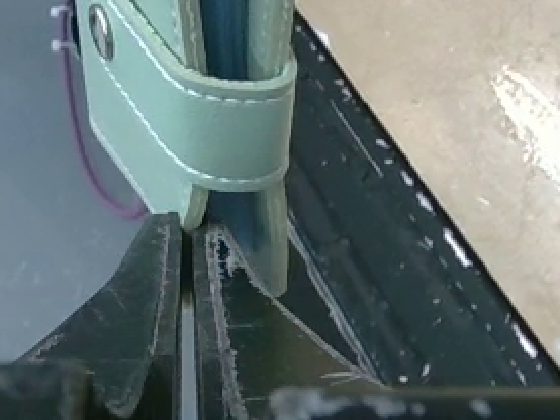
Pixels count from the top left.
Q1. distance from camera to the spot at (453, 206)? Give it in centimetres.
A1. 32.3 cm

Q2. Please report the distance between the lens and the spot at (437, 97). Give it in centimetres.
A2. 33.2 cm

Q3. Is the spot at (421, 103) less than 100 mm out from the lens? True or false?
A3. false

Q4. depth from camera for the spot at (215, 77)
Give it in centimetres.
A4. 11.9 cm

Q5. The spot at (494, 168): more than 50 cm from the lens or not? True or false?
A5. false

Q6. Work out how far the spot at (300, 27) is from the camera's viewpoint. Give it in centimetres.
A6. 39.1 cm

